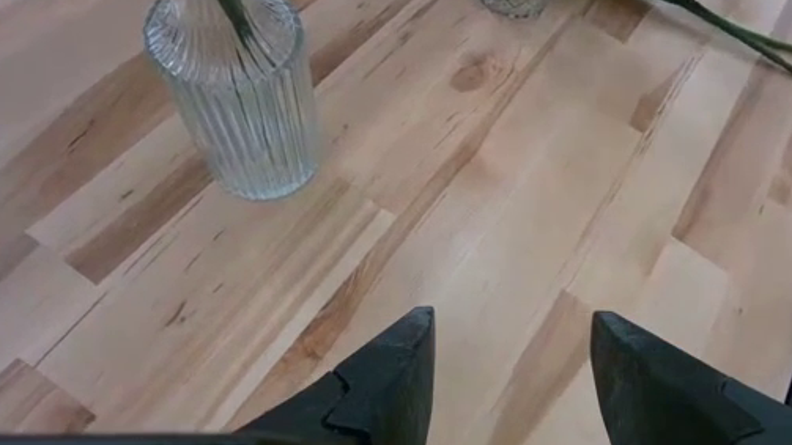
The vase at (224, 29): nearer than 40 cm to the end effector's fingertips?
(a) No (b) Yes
(b)
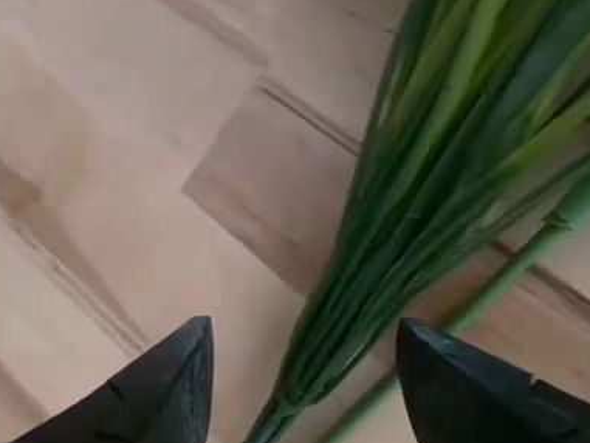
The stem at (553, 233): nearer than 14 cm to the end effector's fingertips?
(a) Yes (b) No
(a)
